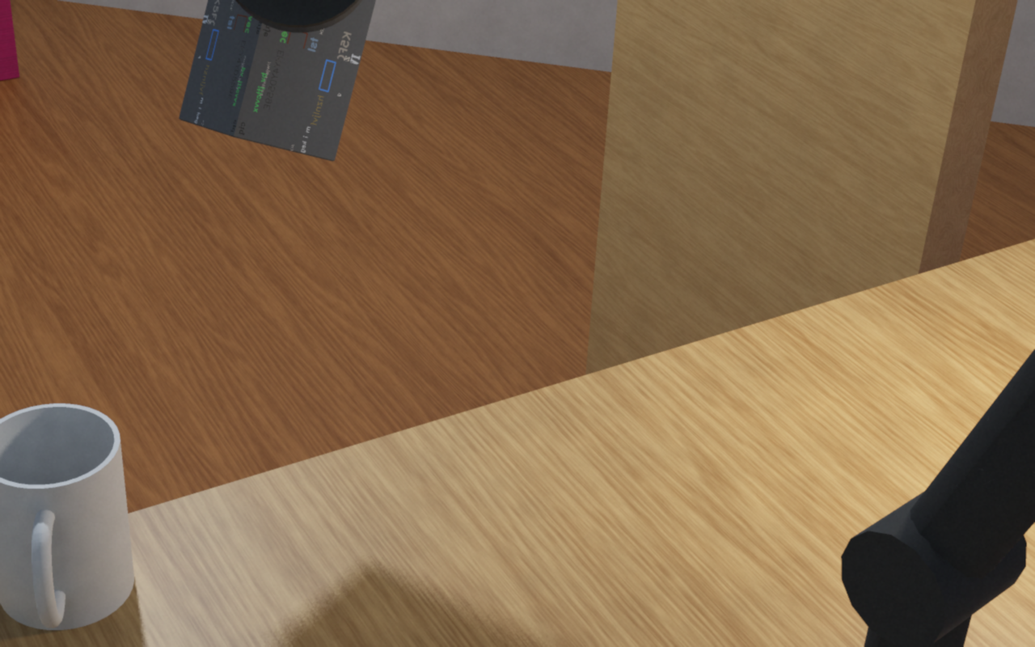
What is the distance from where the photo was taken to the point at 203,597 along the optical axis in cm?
95.6

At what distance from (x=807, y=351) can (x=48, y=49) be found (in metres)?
2.95

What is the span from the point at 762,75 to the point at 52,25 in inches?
91.56

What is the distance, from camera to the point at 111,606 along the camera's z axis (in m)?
0.94

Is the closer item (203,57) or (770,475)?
(203,57)

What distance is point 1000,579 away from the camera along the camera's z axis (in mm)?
722

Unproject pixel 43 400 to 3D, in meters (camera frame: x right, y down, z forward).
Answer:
(-0.758, 0.123, 2.668)

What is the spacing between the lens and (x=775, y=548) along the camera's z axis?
3.333ft

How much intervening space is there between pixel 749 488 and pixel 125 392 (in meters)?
1.81

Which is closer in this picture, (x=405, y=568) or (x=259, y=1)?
(x=259, y=1)

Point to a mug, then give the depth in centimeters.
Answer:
(62, 518), 88.7 centimeters

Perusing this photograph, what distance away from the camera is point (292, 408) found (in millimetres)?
2684

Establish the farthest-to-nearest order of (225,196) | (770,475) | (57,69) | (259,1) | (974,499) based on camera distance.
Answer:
(57,69) > (225,196) > (770,475) > (259,1) > (974,499)

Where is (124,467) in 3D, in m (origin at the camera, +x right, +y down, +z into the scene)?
(-0.596, 0.219, 2.535)

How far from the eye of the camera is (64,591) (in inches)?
35.99

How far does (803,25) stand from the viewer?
198.3cm

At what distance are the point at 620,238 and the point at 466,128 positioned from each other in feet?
3.78

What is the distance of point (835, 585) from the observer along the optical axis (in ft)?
3.25
